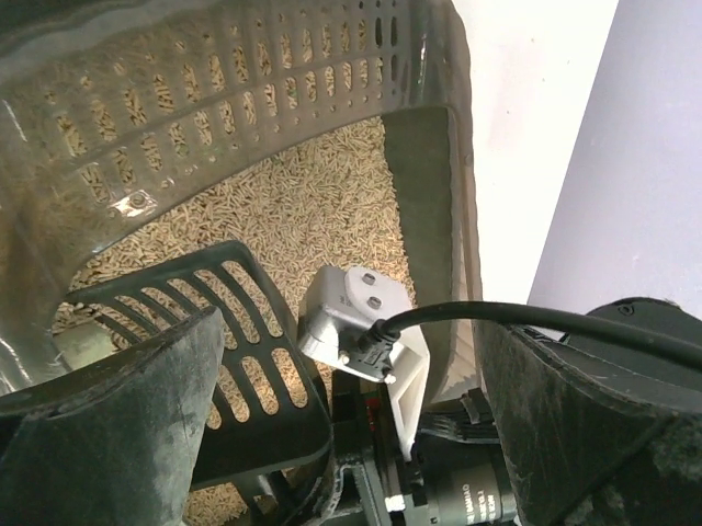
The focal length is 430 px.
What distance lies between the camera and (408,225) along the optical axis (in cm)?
32.0

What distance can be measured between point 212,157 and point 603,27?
568mm

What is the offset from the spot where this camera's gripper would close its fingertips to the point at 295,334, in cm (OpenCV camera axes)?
(-2.3, 1.2, 3.3)

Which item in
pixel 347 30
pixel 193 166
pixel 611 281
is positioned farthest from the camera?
pixel 611 281

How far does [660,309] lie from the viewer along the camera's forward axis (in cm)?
15.3

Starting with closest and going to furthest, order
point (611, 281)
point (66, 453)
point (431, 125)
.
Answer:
point (66, 453), point (431, 125), point (611, 281)

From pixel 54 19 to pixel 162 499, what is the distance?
0.13 meters

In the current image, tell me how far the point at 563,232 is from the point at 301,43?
2.085 ft

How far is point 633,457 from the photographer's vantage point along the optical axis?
65 mm

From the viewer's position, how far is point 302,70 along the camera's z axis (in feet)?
0.53

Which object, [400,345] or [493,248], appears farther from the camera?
[493,248]

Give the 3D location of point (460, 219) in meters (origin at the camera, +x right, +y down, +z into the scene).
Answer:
(0.069, -0.029, 0.278)

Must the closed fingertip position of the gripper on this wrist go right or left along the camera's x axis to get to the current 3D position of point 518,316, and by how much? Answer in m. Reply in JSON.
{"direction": "right", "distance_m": 0.049}

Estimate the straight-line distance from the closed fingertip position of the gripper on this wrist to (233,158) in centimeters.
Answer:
7.3

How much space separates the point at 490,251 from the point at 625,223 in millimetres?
267

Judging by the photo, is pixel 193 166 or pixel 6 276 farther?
pixel 193 166

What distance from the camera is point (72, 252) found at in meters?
0.13

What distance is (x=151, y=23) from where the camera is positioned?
126 mm

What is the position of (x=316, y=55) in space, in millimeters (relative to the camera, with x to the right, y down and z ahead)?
(-15, -81, 164)

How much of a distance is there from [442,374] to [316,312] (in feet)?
0.75

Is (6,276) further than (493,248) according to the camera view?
No

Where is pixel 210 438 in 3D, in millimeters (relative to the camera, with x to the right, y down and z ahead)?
(-69, 84, 203)

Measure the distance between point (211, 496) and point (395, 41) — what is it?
297 millimetres

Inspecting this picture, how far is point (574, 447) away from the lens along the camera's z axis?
8.2cm

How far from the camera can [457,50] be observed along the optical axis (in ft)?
0.70

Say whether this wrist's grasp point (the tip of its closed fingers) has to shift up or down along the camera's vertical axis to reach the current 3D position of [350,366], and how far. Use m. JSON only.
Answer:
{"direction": "down", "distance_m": 0.020}

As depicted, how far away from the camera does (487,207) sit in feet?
1.52
